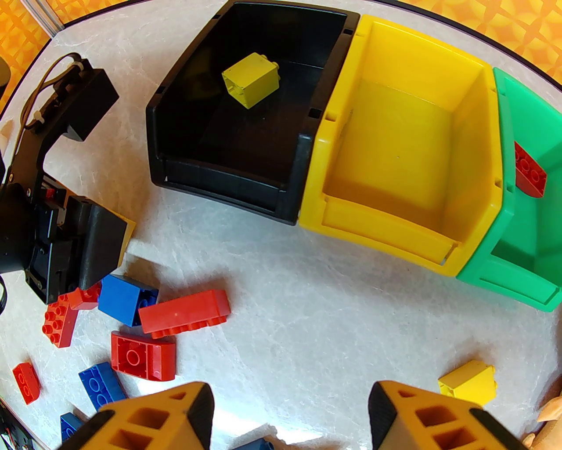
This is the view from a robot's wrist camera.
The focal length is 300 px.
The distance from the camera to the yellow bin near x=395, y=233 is 18 cm.
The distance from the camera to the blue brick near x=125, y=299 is 20 cm.
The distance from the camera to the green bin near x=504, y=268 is 17 cm.
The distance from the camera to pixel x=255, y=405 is 21 cm.
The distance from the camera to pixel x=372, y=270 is 22 cm.
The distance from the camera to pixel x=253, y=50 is 25 cm.
